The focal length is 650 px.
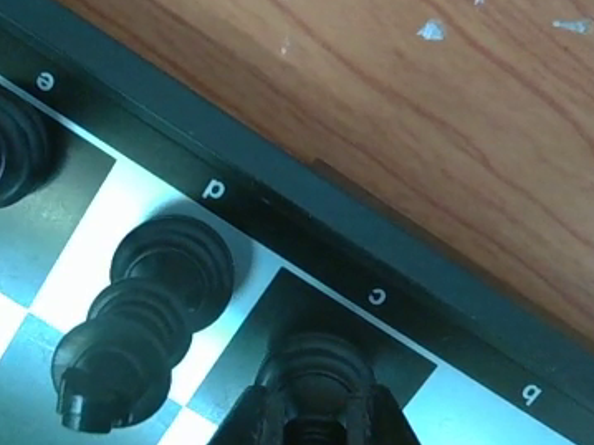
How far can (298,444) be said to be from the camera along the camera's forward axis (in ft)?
0.268

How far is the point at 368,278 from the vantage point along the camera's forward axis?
0.348 feet

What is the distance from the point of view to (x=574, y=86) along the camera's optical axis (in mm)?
112

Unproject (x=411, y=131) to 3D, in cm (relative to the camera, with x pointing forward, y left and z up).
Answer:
(11.6, -2.1, 1.6)

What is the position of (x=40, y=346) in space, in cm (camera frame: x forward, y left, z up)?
(11.3, 4.4, -2.1)

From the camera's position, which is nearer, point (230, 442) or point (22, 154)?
point (230, 442)

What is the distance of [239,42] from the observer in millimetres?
114

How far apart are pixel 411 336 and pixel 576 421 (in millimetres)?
33

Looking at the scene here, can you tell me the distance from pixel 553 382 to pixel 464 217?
32mm

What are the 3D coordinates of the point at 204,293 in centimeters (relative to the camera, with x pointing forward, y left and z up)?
(9.7, 1.4, -1.0)

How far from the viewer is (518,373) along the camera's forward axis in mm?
109

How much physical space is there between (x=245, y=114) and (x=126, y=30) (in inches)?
1.02

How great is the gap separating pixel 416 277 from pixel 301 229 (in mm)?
20

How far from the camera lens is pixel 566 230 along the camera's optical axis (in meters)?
0.119

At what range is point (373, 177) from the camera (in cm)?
11.9

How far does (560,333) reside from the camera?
11.1 cm

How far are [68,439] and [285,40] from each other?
0.265 ft

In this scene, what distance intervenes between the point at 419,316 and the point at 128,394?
0.180 feet

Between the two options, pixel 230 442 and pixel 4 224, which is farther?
pixel 4 224

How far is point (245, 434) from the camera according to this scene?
76mm
